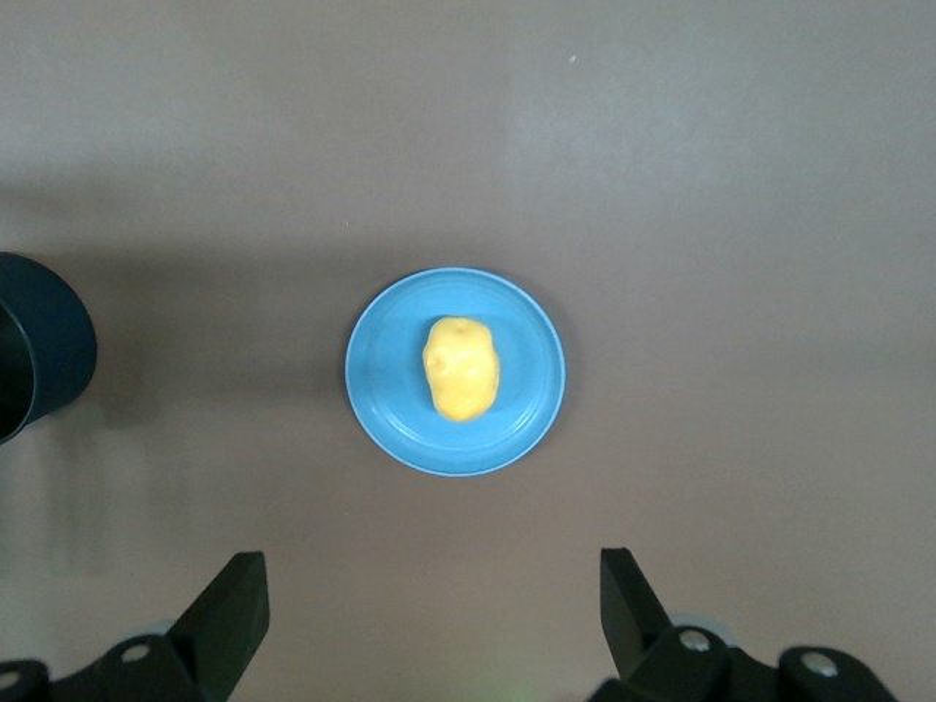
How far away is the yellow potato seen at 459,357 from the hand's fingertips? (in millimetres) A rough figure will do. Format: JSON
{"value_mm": 313}
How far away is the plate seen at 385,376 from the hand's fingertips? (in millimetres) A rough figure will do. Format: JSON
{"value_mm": 374}
